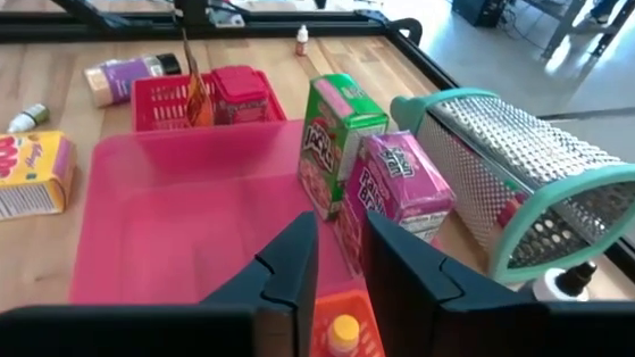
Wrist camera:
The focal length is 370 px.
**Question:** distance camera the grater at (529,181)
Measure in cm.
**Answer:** about 29.0 centimeters

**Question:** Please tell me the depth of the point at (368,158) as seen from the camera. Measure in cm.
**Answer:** about 27.2 centimeters

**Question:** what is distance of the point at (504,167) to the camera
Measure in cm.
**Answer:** about 31.3 centimeters

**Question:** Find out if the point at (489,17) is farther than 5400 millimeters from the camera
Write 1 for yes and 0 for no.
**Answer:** 0

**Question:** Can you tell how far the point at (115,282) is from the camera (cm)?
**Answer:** about 29.5 centimeters

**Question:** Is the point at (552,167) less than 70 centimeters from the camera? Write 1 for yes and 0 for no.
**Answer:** 1

